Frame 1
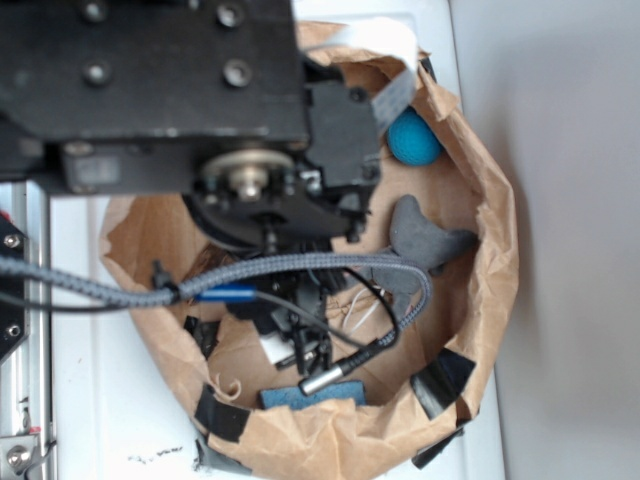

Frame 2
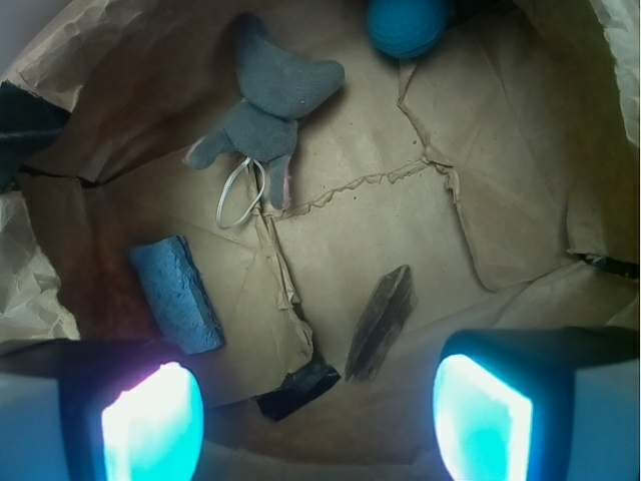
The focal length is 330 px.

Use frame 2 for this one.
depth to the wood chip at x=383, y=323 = 7 inches.
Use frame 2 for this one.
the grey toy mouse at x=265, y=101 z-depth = 6 inches.
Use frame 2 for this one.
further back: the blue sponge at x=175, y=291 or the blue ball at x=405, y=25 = The blue sponge.
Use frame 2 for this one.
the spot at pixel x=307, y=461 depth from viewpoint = 8 inches.
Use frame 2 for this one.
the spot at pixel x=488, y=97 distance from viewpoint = 7 inches.
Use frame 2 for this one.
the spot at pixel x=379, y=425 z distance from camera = 8 inches.
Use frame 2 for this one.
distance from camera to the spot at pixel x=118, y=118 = 7 inches.
